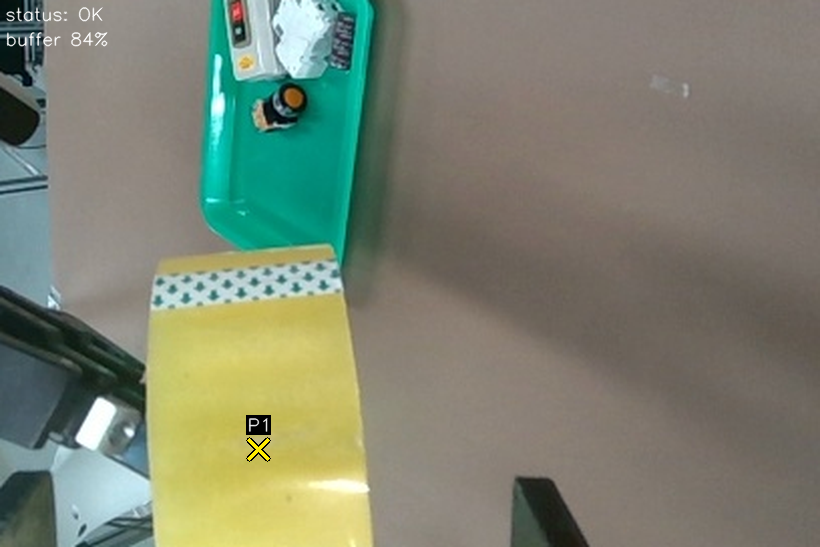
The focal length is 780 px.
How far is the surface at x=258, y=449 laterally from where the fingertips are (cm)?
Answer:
0.8 centimetres to the left
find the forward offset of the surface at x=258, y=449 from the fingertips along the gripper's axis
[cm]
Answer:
1.2 centimetres
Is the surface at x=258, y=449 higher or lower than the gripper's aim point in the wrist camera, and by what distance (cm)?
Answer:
0.4 centimetres up
